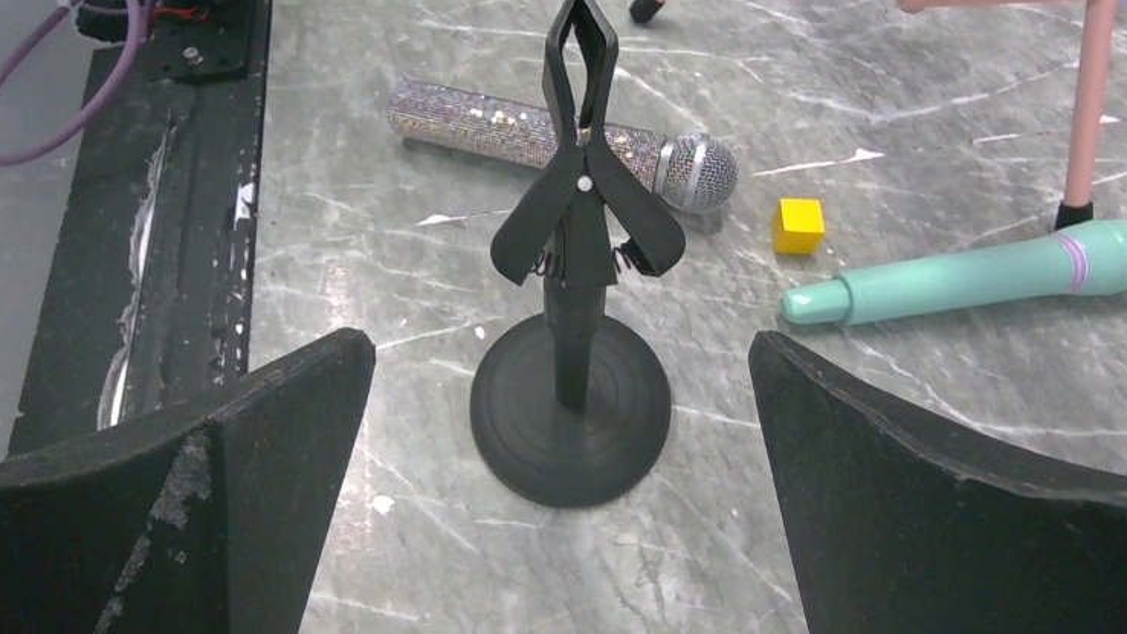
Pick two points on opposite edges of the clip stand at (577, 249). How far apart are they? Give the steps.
True size ~ 4.9 cm
Opposite edges: (493, 238), (676, 262)
Apparent size = sqrt((676 - 493)**2 + (262 - 238)**2) = 185 px
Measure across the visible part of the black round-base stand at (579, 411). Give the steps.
True size ~ 10.8 cm
Opposite edges: (470, 409), (669, 414)
Apparent size = sqrt((669 - 470)**2 + (414 - 409)**2) = 199 px
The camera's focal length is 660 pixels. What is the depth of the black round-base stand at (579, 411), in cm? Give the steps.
Distance from the camera = focal length * true size / apparent size = 660 * 10.8 / 199 = 35.8 cm
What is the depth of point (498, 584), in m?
0.323
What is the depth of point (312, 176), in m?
0.451
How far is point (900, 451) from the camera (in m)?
0.081
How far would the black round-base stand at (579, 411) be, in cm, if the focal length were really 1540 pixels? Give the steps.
Distance from the camera = focal length * true size / apparent size = 1540 * 10.8 / 199 = 83.6 cm
